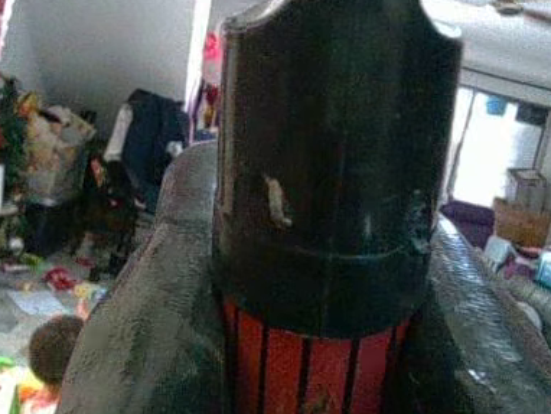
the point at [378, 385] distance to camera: 65 millimetres
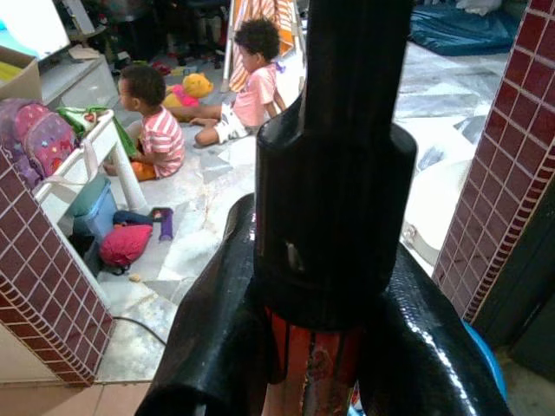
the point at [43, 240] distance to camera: 709 millimetres
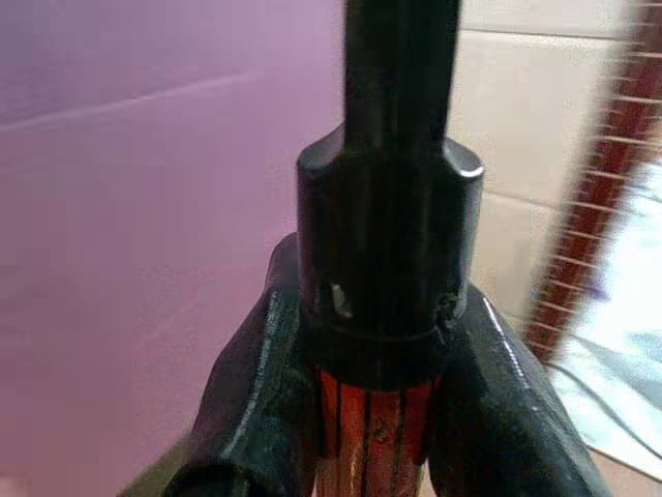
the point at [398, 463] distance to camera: 69 millimetres
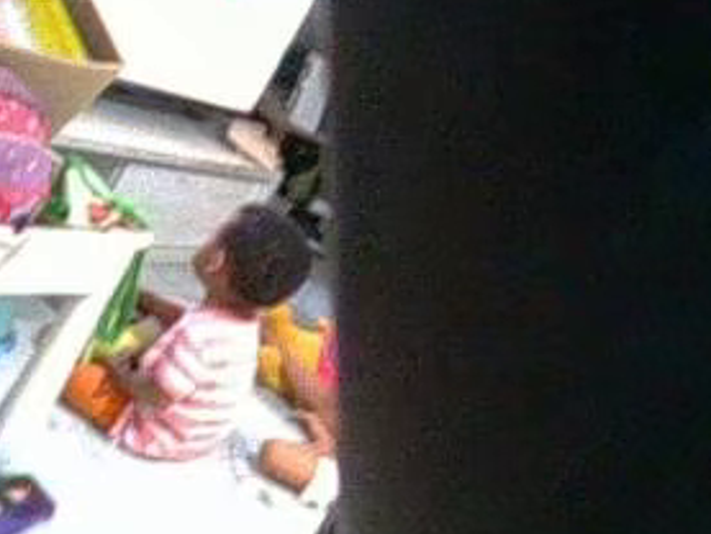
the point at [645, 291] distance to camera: 60 millimetres
